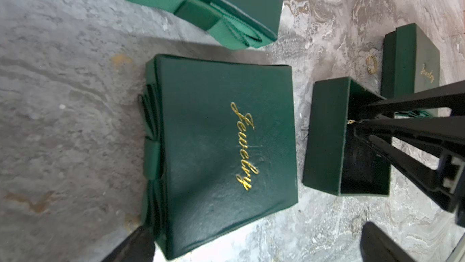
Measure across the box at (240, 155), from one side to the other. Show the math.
Real size ≈ 8.5 cm
Edge pixels: (144, 157), (295, 154)
Size in pixels = sqrt((295 - 144)^2 + (157 - 154)^2) = 151 px
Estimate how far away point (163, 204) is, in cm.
9.8
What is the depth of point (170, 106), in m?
0.098
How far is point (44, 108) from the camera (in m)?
0.089
